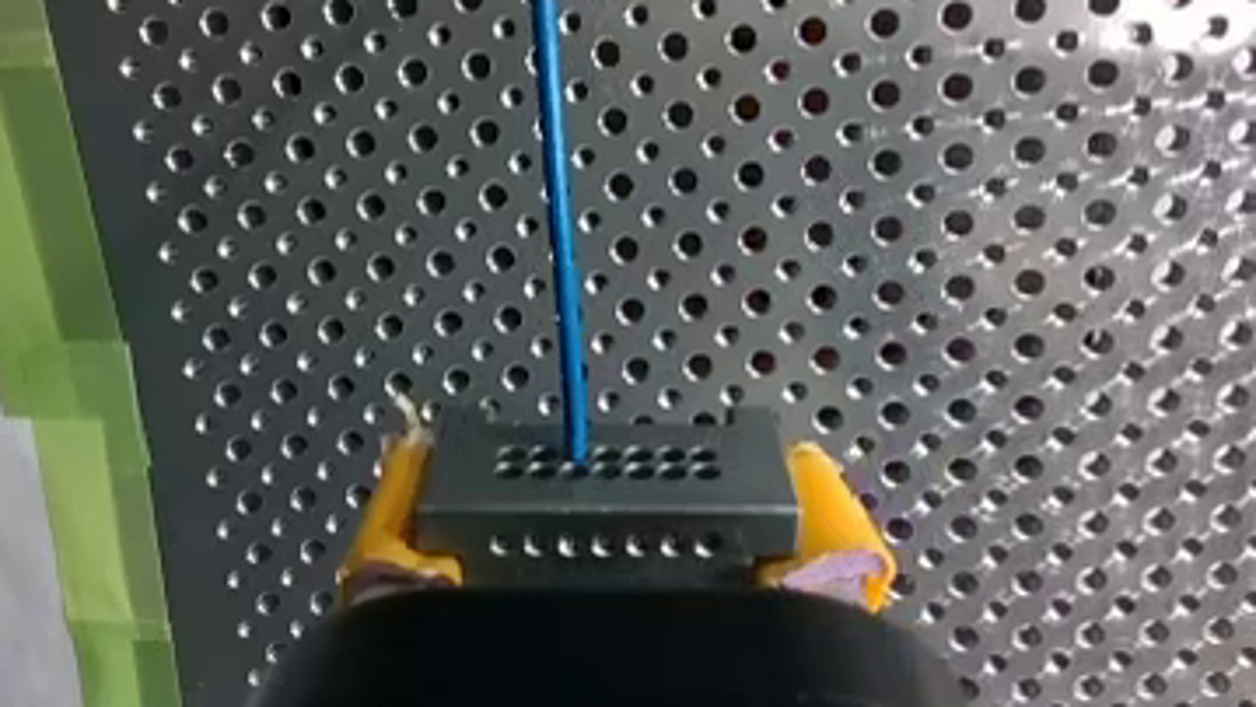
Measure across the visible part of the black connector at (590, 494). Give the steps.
True span ≈ 4.0 cm
Opposite edges: (425, 492), (796, 498)
Apparent span = √((796 − 425)² + (498 − 492)²) = 371 px
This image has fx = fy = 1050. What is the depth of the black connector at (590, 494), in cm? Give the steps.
Depth = focal length × true span ÷ apparent span = 1050 × 4.0 ÷ 371 = 11.3 cm
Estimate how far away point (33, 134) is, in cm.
34.3
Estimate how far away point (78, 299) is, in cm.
35.7
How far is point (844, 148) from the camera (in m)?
0.32
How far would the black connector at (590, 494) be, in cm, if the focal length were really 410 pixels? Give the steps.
Depth = focal length × true span ÷ apparent span = 410 × 4.0 ÷ 371 = 4.4 cm
